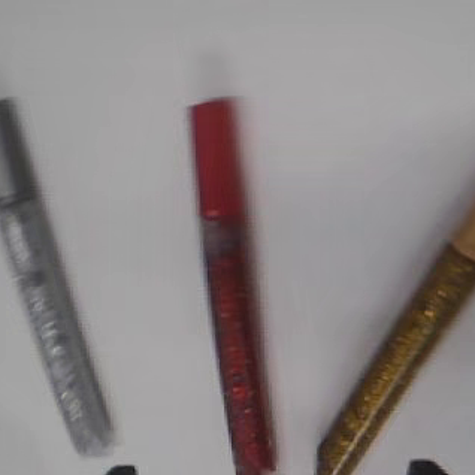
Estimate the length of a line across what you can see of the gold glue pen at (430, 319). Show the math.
True span ≈ 1.4 cm
Endpoints: (408, 304), (444, 329)
Span in the image = √((444 - 408)² + (329 - 304)²) = 44 px
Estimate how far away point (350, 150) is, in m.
0.217
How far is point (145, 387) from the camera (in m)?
0.280
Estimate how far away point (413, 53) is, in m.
0.201
